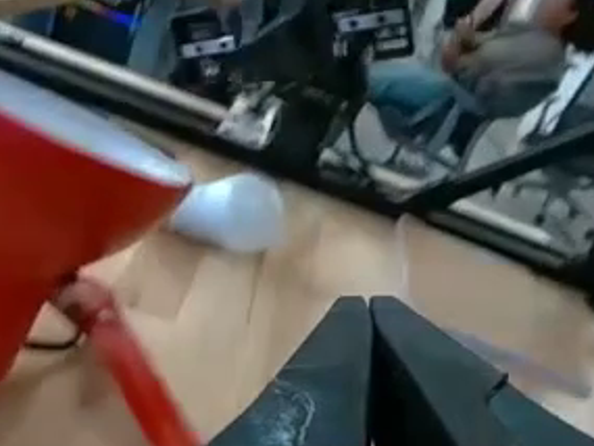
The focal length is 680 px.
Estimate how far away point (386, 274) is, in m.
0.597
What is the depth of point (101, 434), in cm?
30.8
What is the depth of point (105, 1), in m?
2.305
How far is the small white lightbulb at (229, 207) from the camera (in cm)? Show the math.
Physical size ≈ 6.1 cm
Endpoints: (216, 248), (241, 173)
Apparent size = √((241 - 216)² + (248 - 173)²) = 79 px
Depth = focal length · physical size / apparent size = 680 · 6.1 / 79 = 52.5 cm
